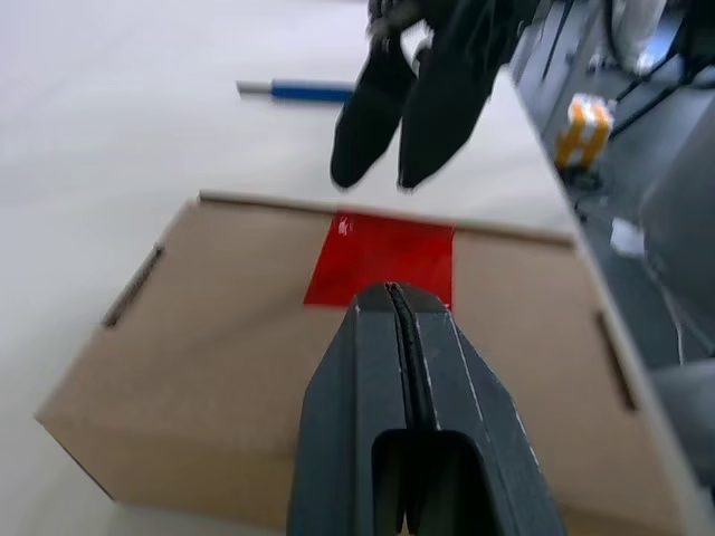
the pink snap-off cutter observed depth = Not in the image
